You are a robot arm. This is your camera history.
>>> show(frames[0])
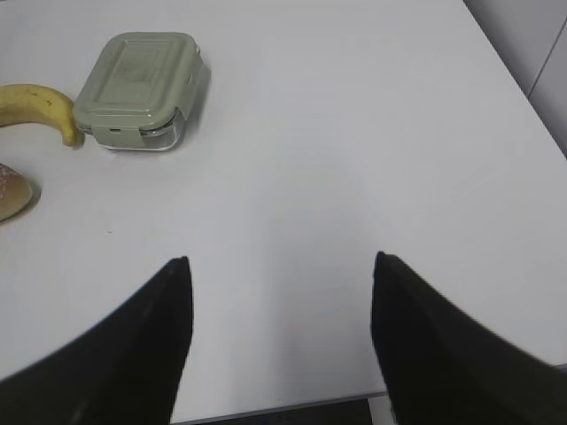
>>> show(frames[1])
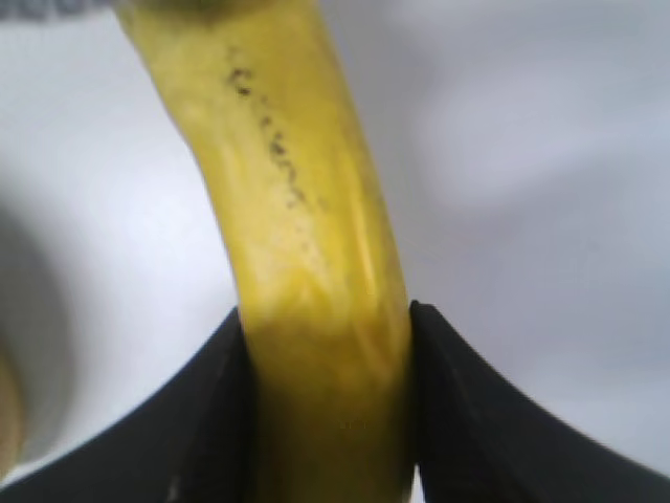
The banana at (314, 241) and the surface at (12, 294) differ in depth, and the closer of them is the banana at (314, 241).
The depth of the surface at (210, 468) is 73mm.
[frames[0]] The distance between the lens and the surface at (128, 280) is 359mm.
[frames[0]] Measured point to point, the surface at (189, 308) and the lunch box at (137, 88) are 346mm apart.
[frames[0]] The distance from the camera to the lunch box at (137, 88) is 413mm.
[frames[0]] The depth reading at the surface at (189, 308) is 114mm.
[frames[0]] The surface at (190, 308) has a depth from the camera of 116mm.
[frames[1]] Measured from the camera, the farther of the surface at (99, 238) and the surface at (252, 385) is the surface at (99, 238).
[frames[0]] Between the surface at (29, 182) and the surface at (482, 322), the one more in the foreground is the surface at (482, 322).
